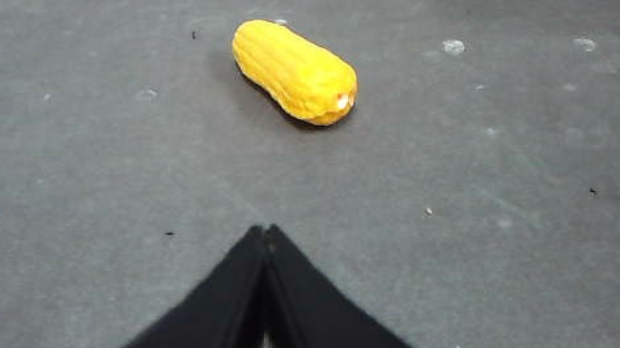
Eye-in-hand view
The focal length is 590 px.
yellow corn cob in view = Yes.
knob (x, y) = Not in the image.
